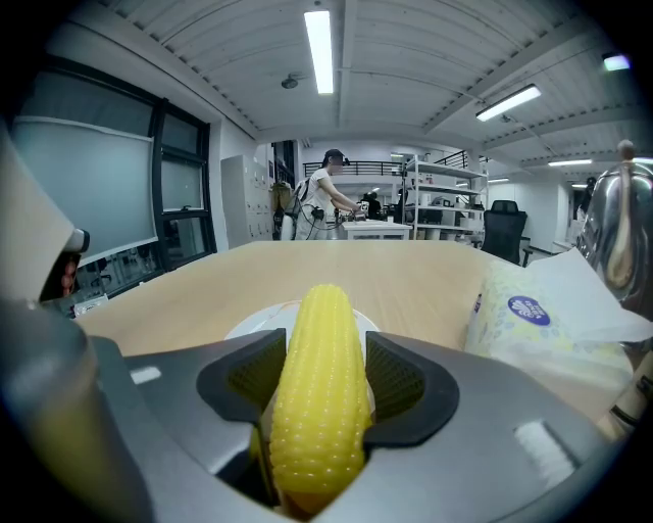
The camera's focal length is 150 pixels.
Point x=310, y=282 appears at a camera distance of 28.9 cm.
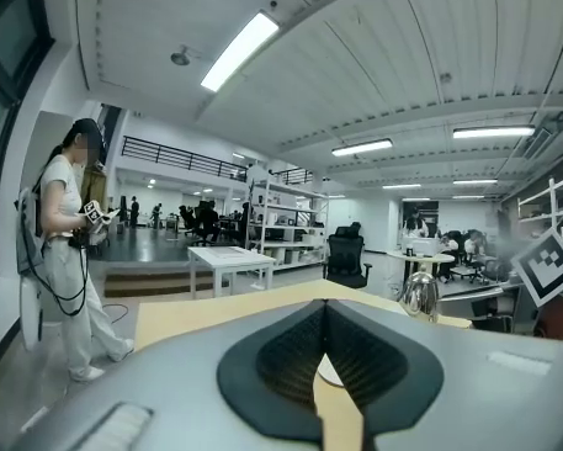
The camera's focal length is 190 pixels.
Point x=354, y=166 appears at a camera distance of 444.4 cm.
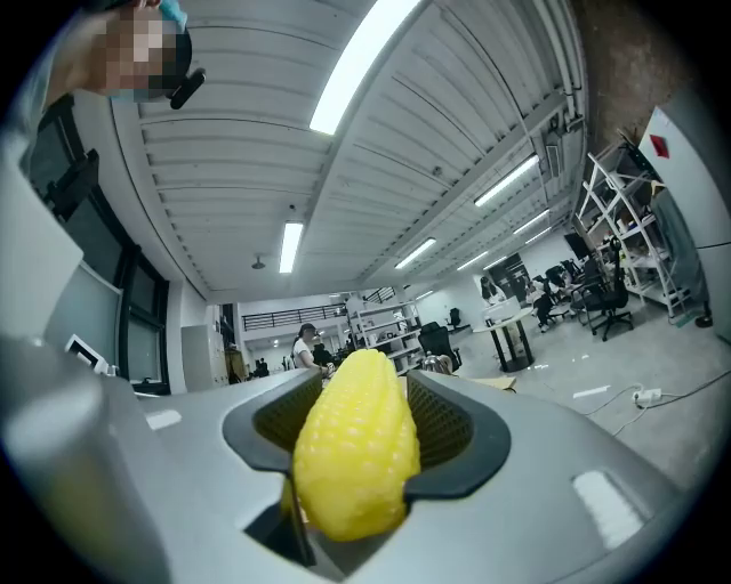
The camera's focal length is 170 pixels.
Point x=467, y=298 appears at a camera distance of 478.7 cm.
